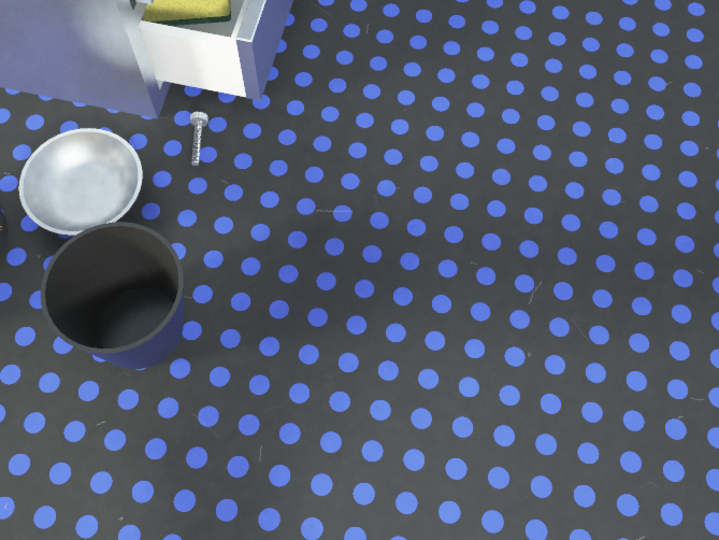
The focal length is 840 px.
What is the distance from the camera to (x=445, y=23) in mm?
722

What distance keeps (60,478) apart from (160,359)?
0.101 metres

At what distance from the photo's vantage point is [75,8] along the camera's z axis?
0.567 metres

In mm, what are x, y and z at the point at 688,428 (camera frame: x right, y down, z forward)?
(228, 110, 585)

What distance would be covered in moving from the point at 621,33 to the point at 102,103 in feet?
1.452

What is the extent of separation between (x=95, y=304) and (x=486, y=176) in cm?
31.2

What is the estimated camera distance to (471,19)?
72.4cm

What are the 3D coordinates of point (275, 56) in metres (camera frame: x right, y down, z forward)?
(-0.071, -0.181, 0.705)

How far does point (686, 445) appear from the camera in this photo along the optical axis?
22.83 inches

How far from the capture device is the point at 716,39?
72.0cm

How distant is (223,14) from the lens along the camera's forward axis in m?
0.685

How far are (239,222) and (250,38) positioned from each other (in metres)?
0.138

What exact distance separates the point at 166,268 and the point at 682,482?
38.1cm

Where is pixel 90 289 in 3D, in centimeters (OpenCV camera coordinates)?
(-18.8, 1.4, 58.5)

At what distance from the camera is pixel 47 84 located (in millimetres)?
666

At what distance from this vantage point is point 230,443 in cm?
57.5

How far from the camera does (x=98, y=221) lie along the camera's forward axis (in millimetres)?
634
